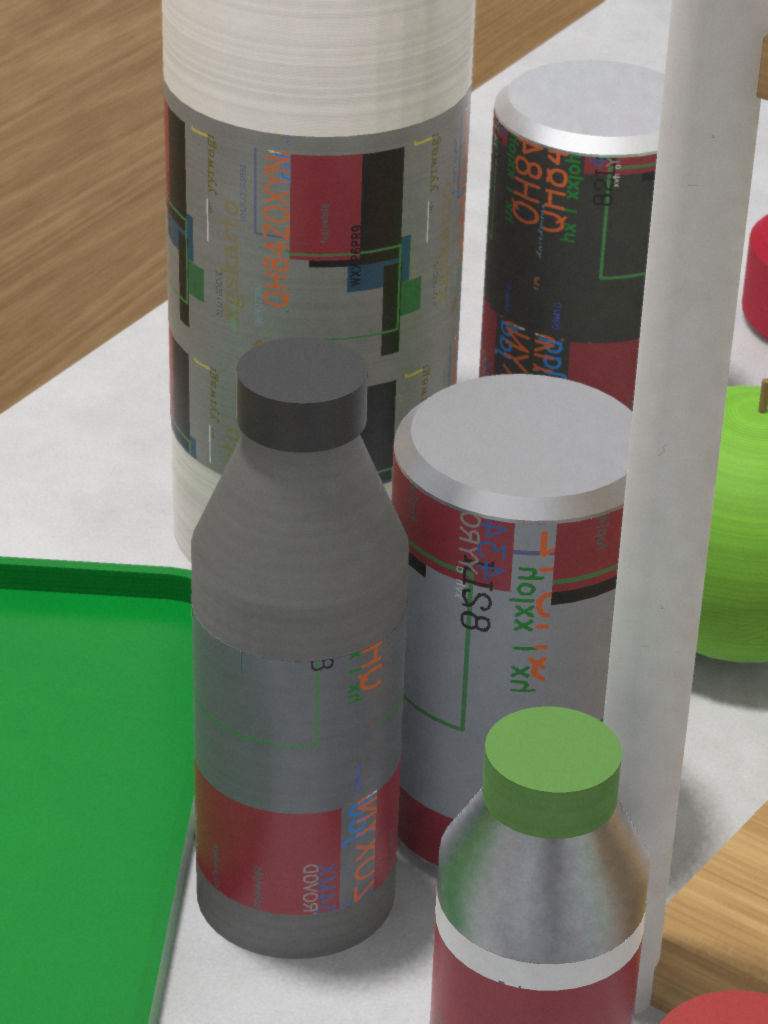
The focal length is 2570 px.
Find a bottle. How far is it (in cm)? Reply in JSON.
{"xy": [541, 882], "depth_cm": 55.8}
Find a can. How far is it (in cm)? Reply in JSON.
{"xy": [501, 573], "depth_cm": 61.7}
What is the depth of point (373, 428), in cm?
75.1
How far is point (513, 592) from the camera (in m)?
0.620
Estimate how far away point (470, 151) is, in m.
1.050
